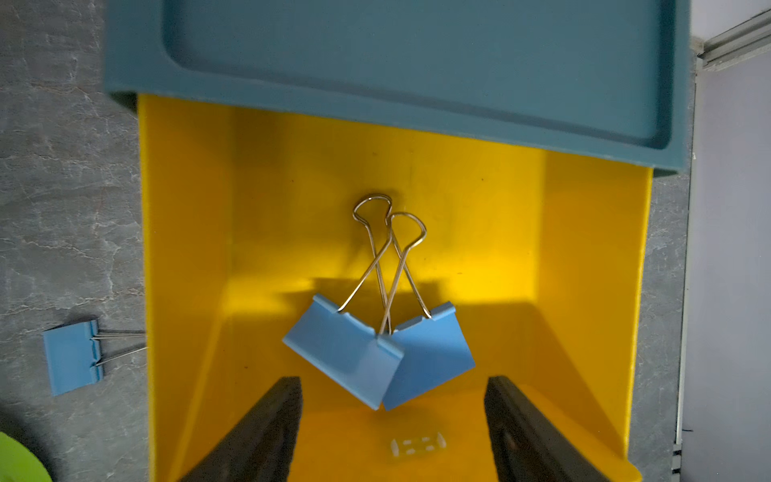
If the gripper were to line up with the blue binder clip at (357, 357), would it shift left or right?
That's left.

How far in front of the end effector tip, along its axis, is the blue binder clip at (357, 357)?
Close to 2.8 cm.

